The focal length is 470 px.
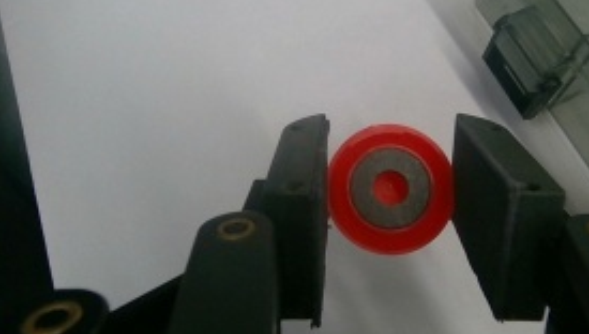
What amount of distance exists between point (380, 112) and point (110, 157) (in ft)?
0.32

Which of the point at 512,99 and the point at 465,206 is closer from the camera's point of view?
the point at 465,206

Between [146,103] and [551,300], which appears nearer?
[551,300]

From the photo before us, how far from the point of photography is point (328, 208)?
9.1cm

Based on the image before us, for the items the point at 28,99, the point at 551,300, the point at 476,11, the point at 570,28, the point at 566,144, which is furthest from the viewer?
the point at 28,99

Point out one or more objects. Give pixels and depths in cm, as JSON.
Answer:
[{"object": "small red wheel", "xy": [388, 189], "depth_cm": 8.9}]

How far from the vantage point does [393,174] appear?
0.291 ft

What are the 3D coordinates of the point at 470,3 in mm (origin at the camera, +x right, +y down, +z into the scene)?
(65, -61, 163)

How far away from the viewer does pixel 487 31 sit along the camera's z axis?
0.16 meters

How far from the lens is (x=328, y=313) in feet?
0.47

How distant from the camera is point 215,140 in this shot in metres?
0.17

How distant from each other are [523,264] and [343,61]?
112 millimetres

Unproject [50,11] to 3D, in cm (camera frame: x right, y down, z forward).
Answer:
(-9.9, -6.4, 19.8)

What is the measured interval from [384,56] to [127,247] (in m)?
0.11

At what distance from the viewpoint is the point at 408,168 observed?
0.286 ft

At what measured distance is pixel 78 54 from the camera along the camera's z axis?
0.620 feet

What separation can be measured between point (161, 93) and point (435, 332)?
125mm

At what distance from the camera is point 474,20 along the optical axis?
16.1 cm
